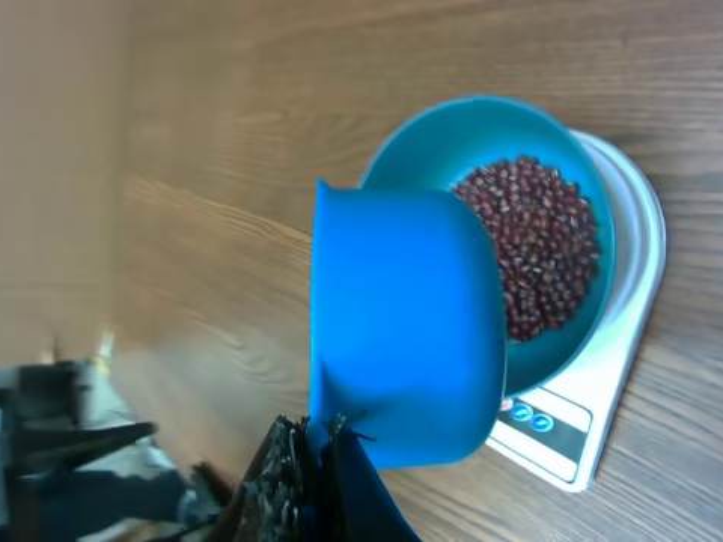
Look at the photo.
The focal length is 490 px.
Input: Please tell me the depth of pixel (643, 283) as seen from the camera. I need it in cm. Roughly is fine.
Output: 28 cm
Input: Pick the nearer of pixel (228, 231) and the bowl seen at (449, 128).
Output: the bowl seen at (449, 128)
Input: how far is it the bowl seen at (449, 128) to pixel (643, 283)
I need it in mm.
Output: 141 mm
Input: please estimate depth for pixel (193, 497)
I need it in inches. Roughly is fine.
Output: 25 in
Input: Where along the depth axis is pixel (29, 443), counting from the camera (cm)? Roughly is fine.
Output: 26 cm
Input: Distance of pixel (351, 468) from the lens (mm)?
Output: 72 mm
